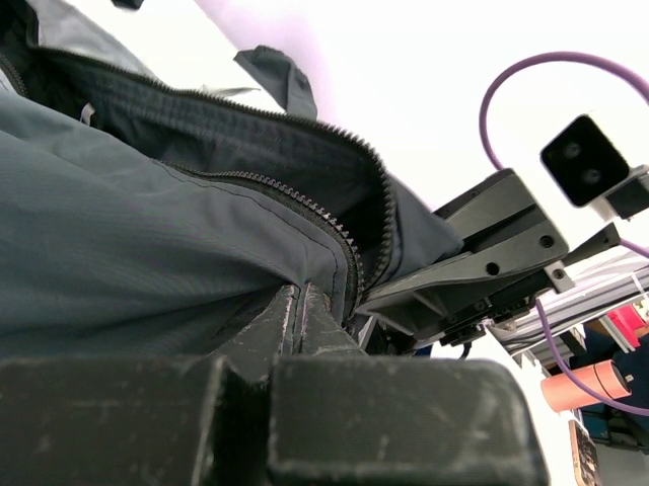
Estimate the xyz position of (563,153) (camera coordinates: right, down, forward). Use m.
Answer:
(0.137, -0.052, 0.219)

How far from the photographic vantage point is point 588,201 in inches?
8.49

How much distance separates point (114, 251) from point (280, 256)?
0.07 m

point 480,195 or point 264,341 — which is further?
point 480,195

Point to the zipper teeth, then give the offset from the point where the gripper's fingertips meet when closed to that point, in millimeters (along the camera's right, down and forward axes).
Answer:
(303, 199), offset (0, -37, 20)

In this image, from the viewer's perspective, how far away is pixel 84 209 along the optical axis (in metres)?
0.15

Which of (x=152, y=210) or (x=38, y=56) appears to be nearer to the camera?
(x=152, y=210)

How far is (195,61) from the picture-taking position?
549 millimetres

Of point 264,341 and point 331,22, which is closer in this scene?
point 264,341

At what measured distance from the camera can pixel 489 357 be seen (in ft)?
2.32

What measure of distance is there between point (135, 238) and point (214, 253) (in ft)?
0.10

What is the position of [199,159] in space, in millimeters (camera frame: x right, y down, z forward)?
(-66, -49, 223)

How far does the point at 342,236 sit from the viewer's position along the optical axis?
0.17 m

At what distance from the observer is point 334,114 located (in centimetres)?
69.7

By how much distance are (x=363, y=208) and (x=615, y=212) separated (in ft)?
0.46

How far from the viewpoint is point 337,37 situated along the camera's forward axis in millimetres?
637

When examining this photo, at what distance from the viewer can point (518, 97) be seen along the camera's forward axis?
0.59 metres

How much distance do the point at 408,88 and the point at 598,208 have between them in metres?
0.48
